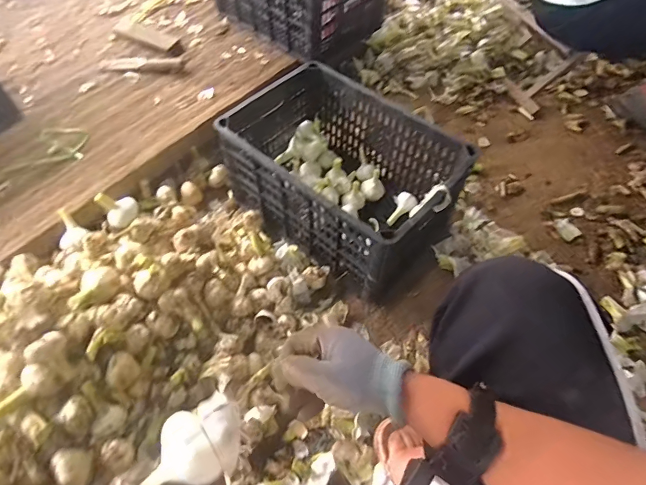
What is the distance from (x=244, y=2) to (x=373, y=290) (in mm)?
945

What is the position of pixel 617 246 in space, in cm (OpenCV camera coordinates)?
(66.5, 1.0, 92.5)

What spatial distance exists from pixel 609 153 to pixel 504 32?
0.492 metres

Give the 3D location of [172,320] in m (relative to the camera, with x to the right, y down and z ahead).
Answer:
(-0.263, 0.136, 0.718)

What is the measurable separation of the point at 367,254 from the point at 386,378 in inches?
15.38

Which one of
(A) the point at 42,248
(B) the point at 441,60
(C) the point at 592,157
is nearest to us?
(A) the point at 42,248

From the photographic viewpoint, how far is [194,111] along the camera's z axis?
1.023 m

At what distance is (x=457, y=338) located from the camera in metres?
0.423

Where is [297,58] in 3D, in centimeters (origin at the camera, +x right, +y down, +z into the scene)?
(-7.0, -51.0, 113.3)

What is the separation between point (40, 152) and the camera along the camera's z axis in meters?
0.963

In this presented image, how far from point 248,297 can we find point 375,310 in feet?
0.840

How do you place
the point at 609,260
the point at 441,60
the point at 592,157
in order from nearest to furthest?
1. the point at 609,260
2. the point at 592,157
3. the point at 441,60

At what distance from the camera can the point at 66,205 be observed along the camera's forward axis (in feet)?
2.831

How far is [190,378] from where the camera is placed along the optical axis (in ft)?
2.287

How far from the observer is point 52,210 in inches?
33.65

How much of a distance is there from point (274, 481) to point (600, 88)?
1.386 metres

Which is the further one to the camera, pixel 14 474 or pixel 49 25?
pixel 49 25

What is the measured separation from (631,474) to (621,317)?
25.89 inches

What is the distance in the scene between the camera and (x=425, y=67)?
1.281 metres

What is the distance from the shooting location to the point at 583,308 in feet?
1.350

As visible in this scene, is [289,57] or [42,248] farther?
[289,57]

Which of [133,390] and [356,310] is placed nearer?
[133,390]

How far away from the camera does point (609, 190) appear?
1024 mm
